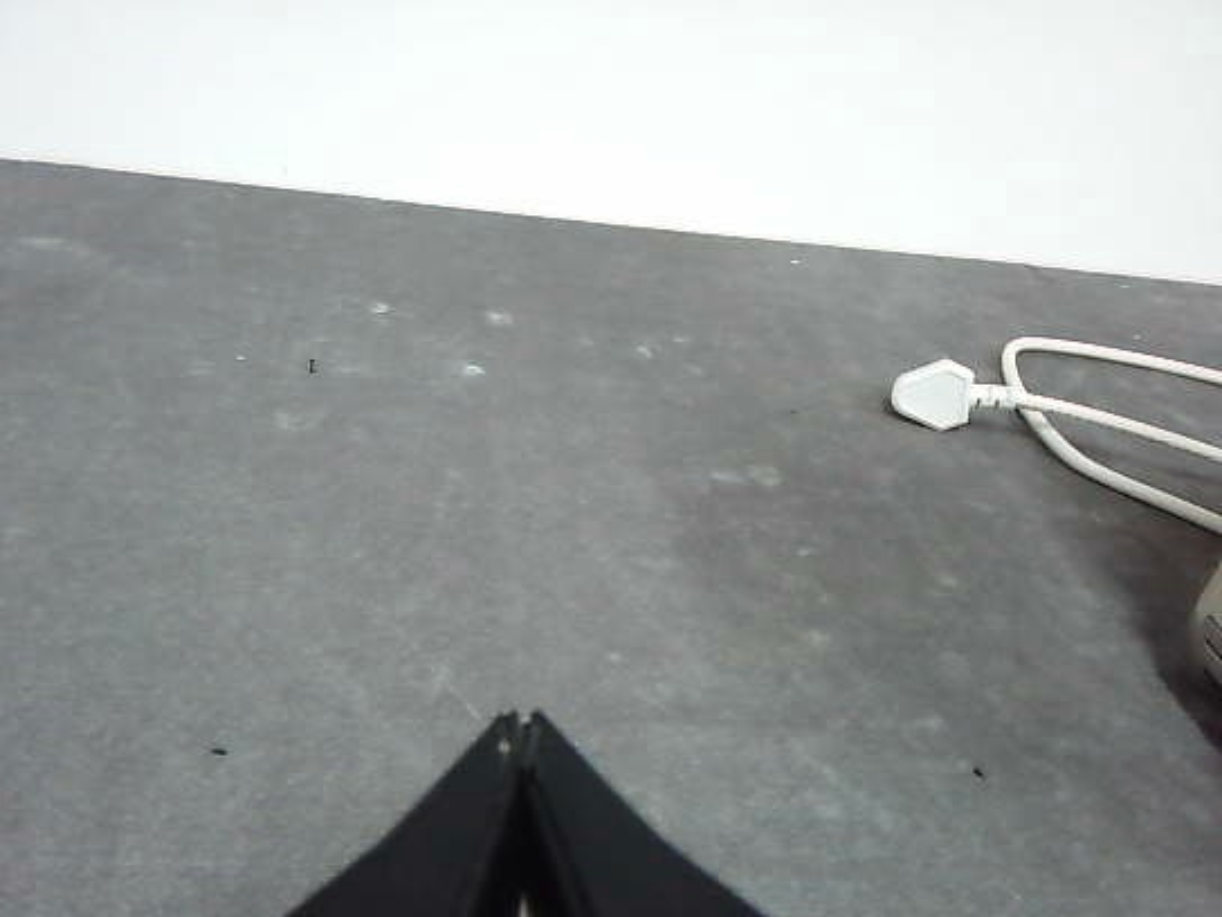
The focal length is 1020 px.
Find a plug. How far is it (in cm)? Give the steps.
Pixel: (931, 394)
Endpoints: (897, 379), (972, 404)
Size in pixels = √((972 - 897)² + (404 - 379)²) = 79 px
Real size ≈ 3.7 cm
Distance from the camera = focal length · real size / size in pixels = 1020 · 3.7 / 79 = 47.8 cm
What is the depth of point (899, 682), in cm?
33.8
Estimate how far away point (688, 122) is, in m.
0.692
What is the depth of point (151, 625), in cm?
31.3
